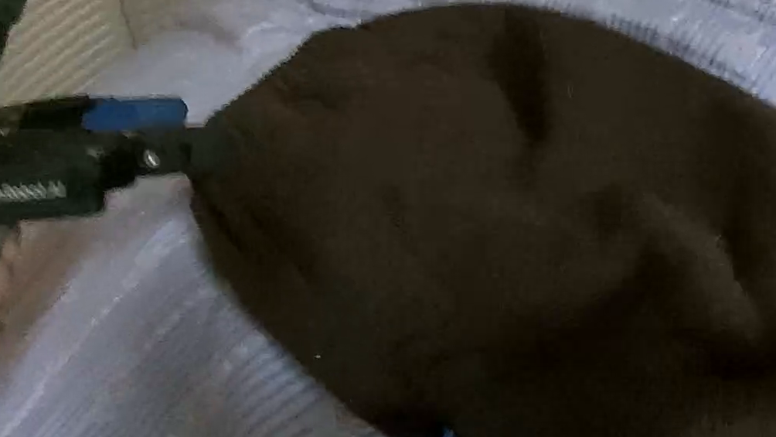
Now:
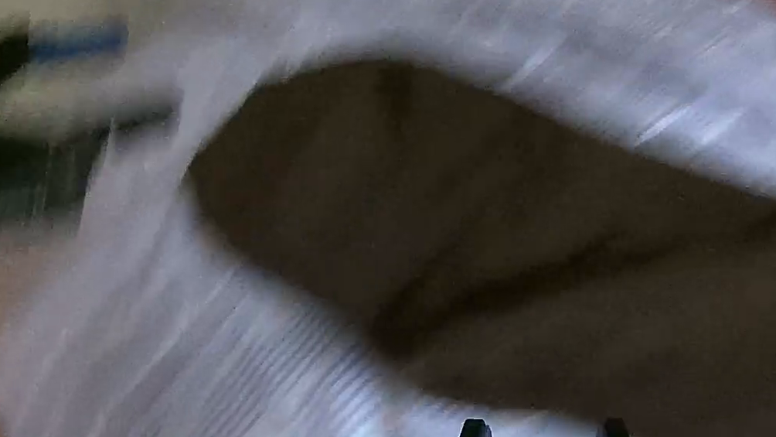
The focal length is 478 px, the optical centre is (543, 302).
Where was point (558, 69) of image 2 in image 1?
hidden
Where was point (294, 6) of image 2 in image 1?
[268, 3]
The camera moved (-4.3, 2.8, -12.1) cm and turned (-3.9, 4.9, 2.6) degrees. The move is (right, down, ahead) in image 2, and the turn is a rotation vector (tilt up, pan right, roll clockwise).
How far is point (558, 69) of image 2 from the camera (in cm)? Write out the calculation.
In image 1: hidden, so can't triangulate
Depth ≈ 41.6 cm
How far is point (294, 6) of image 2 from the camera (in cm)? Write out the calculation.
In image 1: (268, 3)
Lens distortion: too large to triangulate
Depth ≈ 47.4 cm
